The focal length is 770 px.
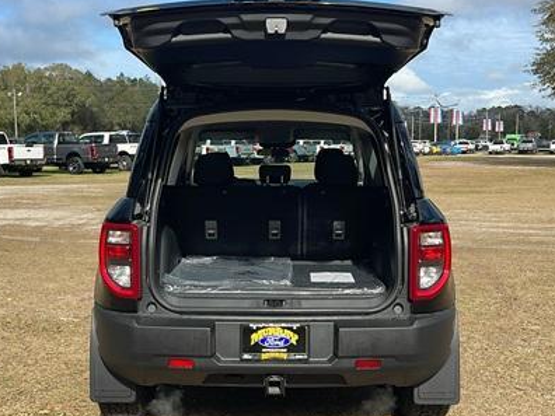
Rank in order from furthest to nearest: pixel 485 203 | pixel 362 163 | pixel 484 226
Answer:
pixel 485 203 → pixel 484 226 → pixel 362 163

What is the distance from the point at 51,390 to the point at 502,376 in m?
2.92

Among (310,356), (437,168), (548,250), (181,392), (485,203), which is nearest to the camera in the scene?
(310,356)

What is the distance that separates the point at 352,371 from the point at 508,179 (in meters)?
28.8

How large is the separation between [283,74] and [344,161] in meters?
1.09

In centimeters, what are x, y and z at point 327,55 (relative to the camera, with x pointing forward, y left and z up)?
(410, -26, 81)

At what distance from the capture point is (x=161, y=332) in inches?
147

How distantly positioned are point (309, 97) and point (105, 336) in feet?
5.92

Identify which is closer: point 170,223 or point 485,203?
point 170,223

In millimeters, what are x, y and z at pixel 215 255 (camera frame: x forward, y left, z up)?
(5144, 415, -316)

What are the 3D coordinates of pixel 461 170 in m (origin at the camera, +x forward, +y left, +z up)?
(39.09, -9.29, 1.91)

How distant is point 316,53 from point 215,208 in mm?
1437

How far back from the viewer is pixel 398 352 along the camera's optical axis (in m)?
3.75

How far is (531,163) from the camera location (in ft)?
160

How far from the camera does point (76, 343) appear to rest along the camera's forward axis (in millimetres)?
5851

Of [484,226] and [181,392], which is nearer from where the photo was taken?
[181,392]

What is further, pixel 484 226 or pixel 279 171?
pixel 484 226

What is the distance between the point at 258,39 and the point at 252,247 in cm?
181

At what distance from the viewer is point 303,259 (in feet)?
16.8

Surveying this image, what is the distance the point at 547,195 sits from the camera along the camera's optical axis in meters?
22.6

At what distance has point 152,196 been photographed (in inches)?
159

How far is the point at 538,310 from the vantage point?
7145mm

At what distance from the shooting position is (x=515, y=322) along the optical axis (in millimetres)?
6631
